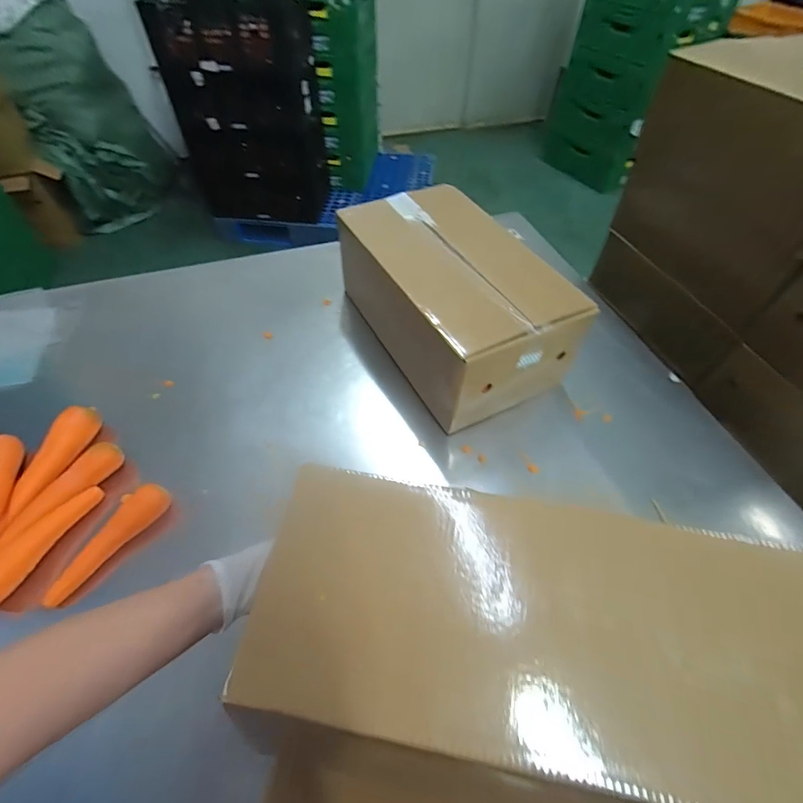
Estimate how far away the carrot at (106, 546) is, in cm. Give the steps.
Opposite edges: (42, 601), (166, 490)
True size ≈ 22.6 cm
Apparent size = √((166 − 42)² + (601 − 490)²) = 166 px
Focal length ≈ 410 px
Depth = focal length × true size / apparent size = 410 × 22.6 / 166 = 55.8 cm
